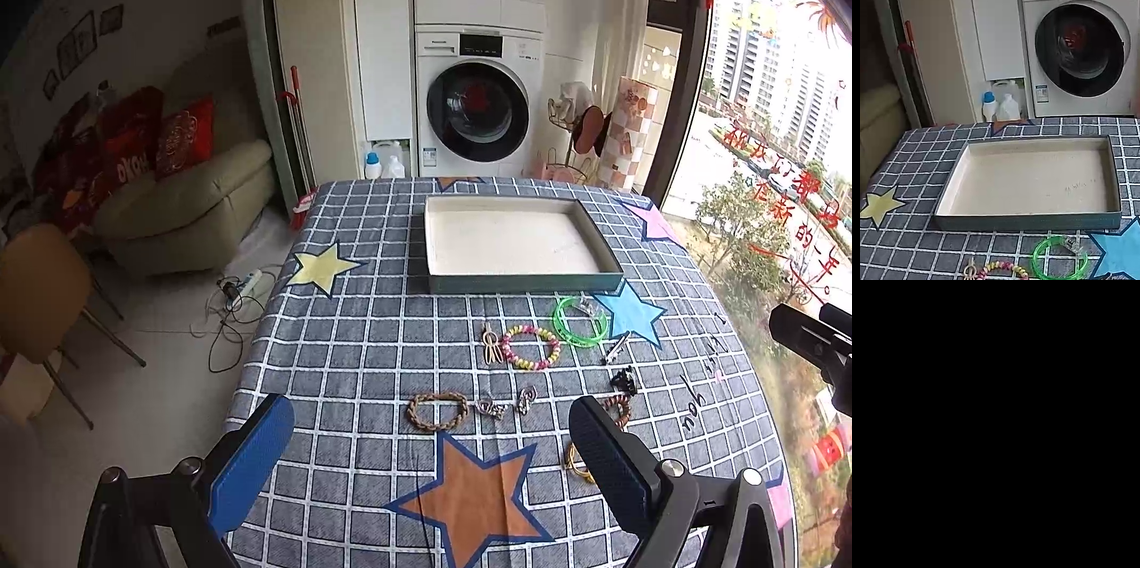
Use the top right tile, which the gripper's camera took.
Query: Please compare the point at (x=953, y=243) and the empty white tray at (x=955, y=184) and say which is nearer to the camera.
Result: the point at (x=953, y=243)
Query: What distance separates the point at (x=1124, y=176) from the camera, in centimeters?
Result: approx. 50.3 centimeters
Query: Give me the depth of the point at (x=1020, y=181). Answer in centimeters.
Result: approx. 53.9 centimeters
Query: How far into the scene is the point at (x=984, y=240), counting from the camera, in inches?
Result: approx. 17.6 inches
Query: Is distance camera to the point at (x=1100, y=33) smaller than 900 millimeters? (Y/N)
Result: N
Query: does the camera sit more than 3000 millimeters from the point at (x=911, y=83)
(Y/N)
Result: N
